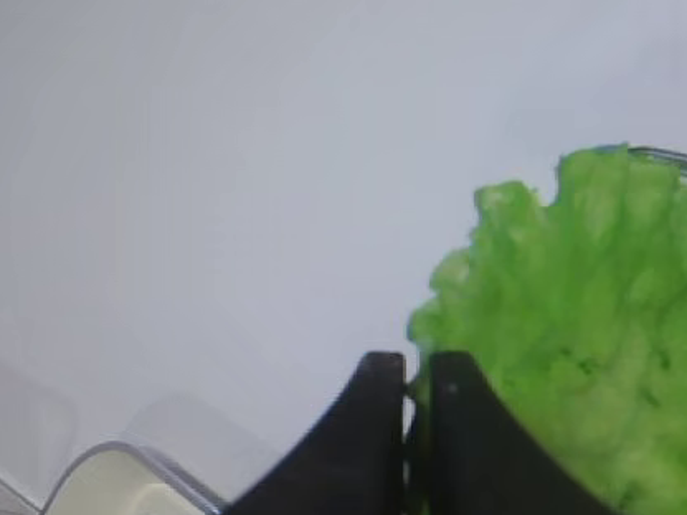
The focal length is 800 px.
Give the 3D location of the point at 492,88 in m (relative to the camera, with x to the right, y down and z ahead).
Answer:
(0.056, -0.063, 0.296)

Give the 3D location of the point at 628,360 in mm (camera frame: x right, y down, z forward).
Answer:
(53, 19, 147)

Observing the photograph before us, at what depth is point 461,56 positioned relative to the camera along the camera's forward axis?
12.26 inches

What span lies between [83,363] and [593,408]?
279 mm

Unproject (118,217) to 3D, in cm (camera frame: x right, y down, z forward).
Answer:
(-10.7, -2.0, 40.0)

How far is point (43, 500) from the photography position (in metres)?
0.353

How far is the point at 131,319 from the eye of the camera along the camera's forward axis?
36.6 centimetres

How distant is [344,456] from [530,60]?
0.236m

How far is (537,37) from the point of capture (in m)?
0.293

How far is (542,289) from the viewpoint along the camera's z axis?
0.456ft

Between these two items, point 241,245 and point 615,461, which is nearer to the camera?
point 615,461

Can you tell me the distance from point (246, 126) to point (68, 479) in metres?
0.164

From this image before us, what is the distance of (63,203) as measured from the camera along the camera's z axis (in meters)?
0.432

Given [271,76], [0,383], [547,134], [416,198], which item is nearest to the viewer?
[547,134]

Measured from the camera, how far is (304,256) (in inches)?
12.60

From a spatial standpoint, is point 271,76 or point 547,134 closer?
point 547,134

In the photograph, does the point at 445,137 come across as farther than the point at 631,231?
Yes

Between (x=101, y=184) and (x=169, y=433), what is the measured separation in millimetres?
150

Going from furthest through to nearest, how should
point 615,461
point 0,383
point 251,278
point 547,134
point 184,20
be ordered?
point 184,20 → point 0,383 → point 251,278 → point 547,134 → point 615,461

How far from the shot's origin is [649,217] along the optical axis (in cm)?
14.7

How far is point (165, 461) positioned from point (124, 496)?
1.9 cm

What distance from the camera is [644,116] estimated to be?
0.839ft

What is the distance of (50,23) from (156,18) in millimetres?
103
